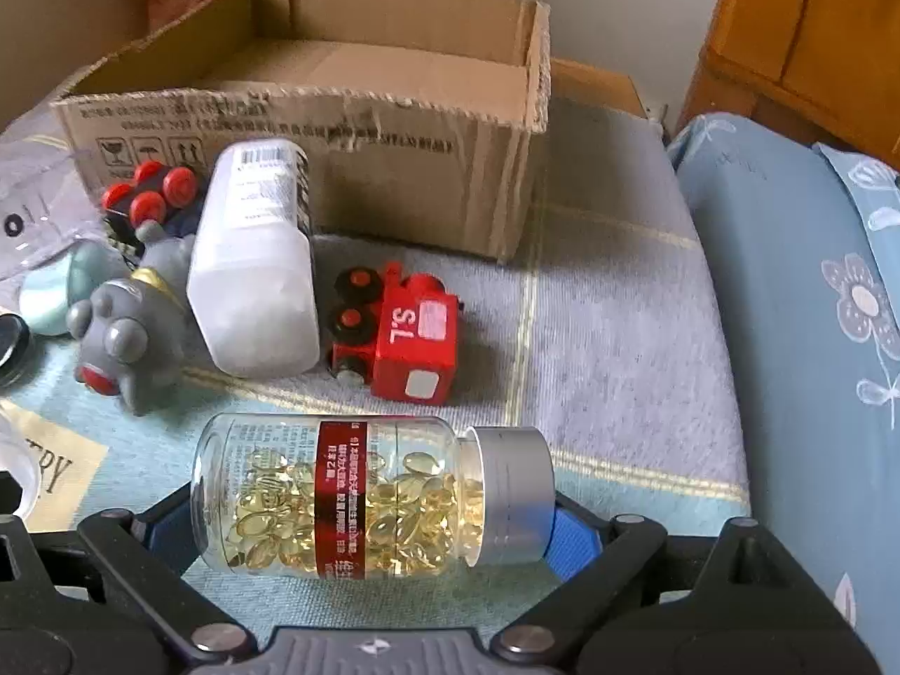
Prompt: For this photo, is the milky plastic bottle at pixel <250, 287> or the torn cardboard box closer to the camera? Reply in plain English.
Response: When the milky plastic bottle at pixel <250, 287> and the torn cardboard box are compared by distance to the camera, the closer is the milky plastic bottle.

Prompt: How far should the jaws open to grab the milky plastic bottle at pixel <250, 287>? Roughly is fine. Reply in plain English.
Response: The breadth of the milky plastic bottle at pixel <250, 287> is about 0.04 metres.

